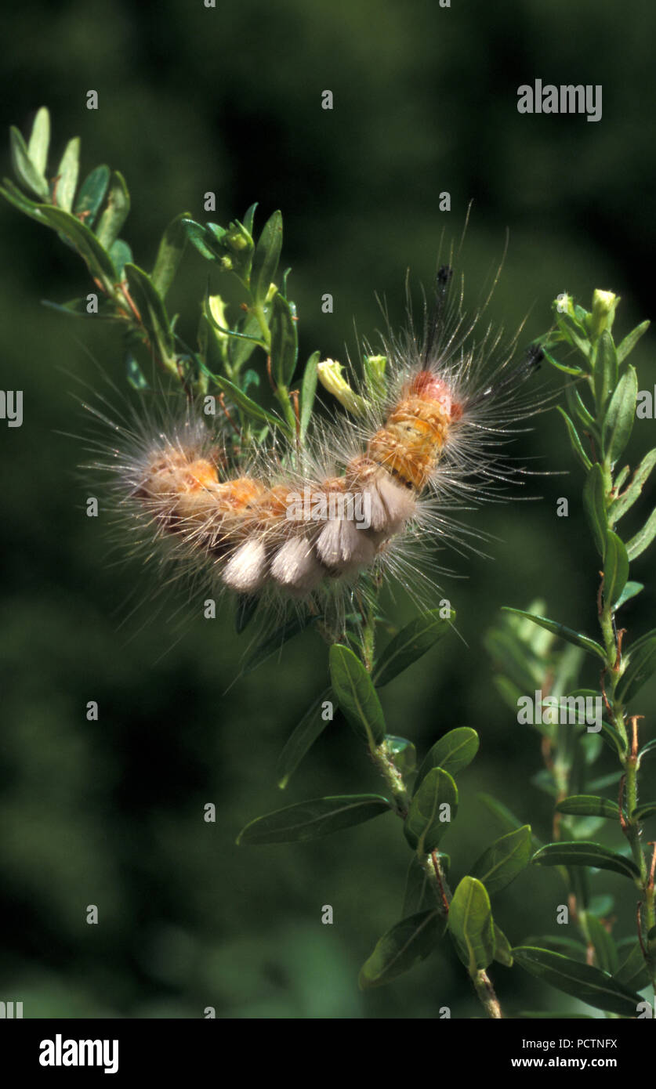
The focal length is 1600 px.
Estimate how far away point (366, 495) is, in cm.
11.7
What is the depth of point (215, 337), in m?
0.12
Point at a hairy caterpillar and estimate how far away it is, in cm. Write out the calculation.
Pixel: (335, 472)
Endpoints: (148, 550), (541, 357)
Apparent size = √((541 − 148)² + (550 − 357)²) = 438 px
Physical size ≈ 3.4 cm
Depth = focal length × physical size / apparent size = 1600 × 3.4 / 438 = 12.4 cm
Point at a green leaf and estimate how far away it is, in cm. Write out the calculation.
Pixel: (313, 819)
Endpoints: (237, 837), (388, 801)
Apparent size = √((388 − 237)² + (837 − 801)²) = 155 px
Physical size ≈ 1.1 cm
Depth = focal length × physical size / apparent size = 1600 × 1.1 / 155 = 11.4 cm
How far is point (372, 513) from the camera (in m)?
0.12
